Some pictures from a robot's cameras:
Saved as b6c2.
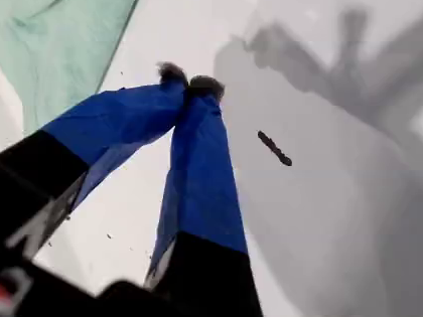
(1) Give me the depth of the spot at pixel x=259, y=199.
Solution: 20.8 centimeters
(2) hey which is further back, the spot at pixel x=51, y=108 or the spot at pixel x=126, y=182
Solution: the spot at pixel x=51, y=108
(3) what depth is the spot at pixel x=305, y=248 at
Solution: 19.6 centimeters
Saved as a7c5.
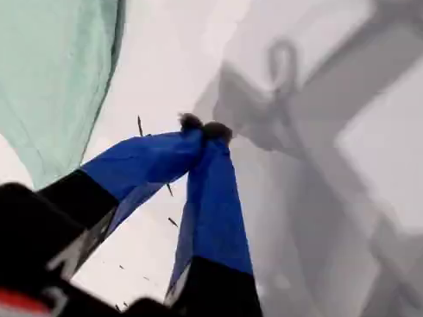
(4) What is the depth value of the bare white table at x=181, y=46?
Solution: 21.0 centimeters
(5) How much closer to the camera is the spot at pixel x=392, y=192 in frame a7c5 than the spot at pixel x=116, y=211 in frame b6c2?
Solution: 13.1 centimeters
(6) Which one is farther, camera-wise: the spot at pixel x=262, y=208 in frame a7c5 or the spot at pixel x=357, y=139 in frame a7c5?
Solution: the spot at pixel x=262, y=208 in frame a7c5
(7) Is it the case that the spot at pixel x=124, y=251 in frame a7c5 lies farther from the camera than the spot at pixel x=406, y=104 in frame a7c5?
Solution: yes
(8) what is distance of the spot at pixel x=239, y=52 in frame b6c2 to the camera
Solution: 20.4 centimeters
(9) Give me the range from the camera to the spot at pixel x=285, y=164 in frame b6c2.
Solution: 19.6 centimeters
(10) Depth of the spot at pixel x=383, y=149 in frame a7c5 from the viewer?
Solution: 15.7 centimeters
